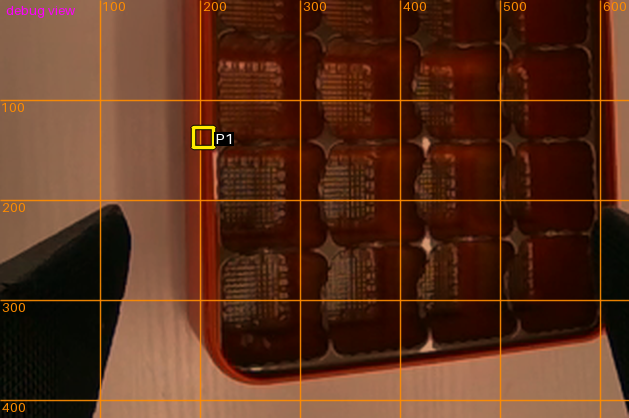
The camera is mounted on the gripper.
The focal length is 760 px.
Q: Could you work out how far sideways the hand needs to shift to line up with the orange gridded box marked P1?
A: Probably 2.3 inches to the left.
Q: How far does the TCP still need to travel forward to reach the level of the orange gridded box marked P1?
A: Around 3.8 inches forward.
